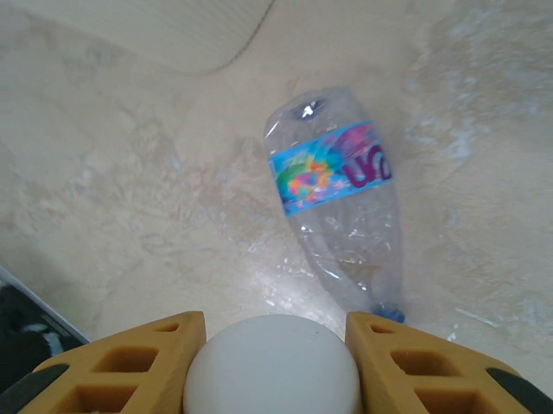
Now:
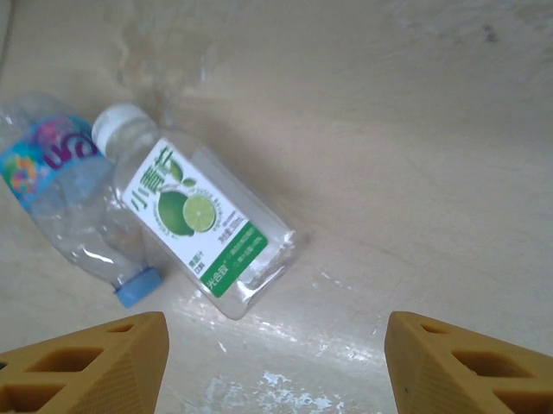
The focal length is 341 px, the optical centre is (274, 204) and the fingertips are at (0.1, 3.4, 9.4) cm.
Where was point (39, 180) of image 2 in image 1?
[328, 192]
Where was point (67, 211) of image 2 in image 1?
[339, 231]
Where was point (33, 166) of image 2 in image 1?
[327, 175]
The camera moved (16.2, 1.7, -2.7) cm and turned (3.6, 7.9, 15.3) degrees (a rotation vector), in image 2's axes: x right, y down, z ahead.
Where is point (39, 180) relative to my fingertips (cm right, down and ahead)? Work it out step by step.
In image 1: (328, 192)
Lens distortion: small
Corrected for the turn = (328, 192) rotated by (-3.6, -7.9, -15.3) degrees = (279, 206)
Shift in x = 279 - 39 = 240 px
Pixels from centre = 279 - 274 = 5 px
Depth = (focal length * move right - pixels from centre * move ahead) / shift = (341 * 16.2 - 5 * (-2.7)) / 240 = (5524.2 - (-13.5)) / 240 = 5537.7 / 240 = 23.1 cm
Right of the camera: about -16.1 cm
Down from the camera: about -1.7 cm
Offset = (right, down, depth) - fingertips = (-16.1, -1.7, 23.1) - (0.1, 3.4, 9.4) = (-16.2, -5.1, 13.7) cm
Would closing now pinch that exact spot? no
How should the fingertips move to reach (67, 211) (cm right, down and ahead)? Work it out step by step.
In image 1: (339, 231)
Lens distortion: small
Corrected for the turn = (339, 231) rotated by (-3.6, -7.9, -15.3) degrees = (300, 240)
Shift in x = 300 - 67 = 233 px
Pixels from centre = 300 - 274 = 26 px
Depth = (focal length * move right - pixels from centre * move ahead) / shift = (341 * 16.2 - 26 * (-2.7)) / 233 = (5524.2 - (-70.2)) / 233 = 5594.4 / 233 = 24.0 cm
Right of the camera = (x - centre x) * depth / focal length = (67 - 274) * 24.0 / 341 = -14.6 cm
Down from the camera = (y - centre y) * depth / focal length = (211 - 204) * 24.0 / 341 = 0.5 cm
Offset = (right, down, depth) - fingertips = (-14.6, 0.5, 24.0) - (0.1, 3.4, 9.4) = (-14.7, -2.9, 14.6) cm
Would closing now pinch that exact spot? no
